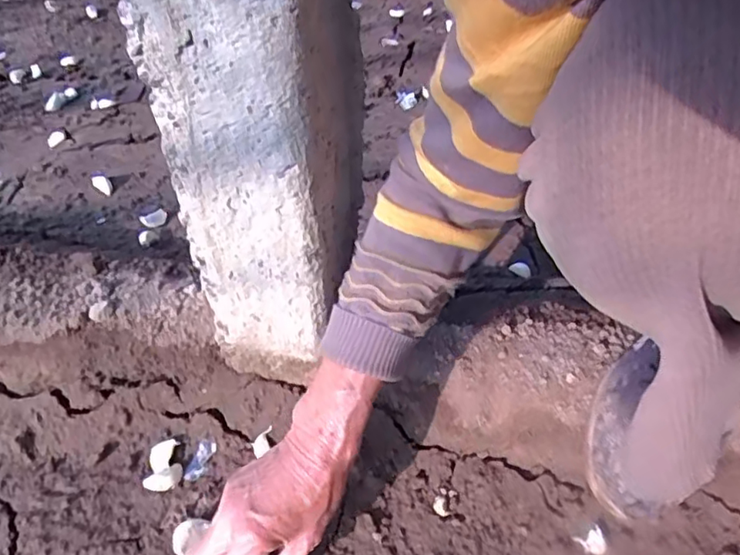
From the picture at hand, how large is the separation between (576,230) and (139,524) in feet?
1.531

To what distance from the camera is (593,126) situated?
20.1 centimetres

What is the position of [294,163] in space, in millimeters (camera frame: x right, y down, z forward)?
(-49, -73, 384)

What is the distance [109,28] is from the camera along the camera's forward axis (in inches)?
55.35

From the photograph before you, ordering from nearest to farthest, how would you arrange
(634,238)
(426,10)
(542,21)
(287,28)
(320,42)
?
(634,238)
(542,21)
(287,28)
(320,42)
(426,10)

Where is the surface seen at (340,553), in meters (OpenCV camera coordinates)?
(-0.025, 0.228, 0.495)

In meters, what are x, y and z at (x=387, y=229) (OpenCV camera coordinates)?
(0.012, -0.034, 0.426)

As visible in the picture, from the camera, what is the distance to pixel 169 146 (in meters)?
0.399

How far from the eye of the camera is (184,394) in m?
0.587

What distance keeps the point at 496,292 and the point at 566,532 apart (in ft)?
0.900

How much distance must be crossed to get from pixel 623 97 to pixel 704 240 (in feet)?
0.172

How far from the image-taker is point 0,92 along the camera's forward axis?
120.2 cm

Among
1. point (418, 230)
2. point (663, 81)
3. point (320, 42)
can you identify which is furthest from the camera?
point (418, 230)

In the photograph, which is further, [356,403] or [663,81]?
[356,403]

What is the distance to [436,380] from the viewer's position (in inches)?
21.66

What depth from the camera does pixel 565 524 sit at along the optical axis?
51.2cm

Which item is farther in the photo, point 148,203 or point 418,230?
point 148,203

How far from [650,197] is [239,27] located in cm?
23.3

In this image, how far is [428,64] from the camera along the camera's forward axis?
117.5 centimetres

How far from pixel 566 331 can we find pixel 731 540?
21.8 cm

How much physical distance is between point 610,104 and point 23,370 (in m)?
0.624

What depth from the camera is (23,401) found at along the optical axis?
0.610 m

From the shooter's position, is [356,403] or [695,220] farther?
[356,403]
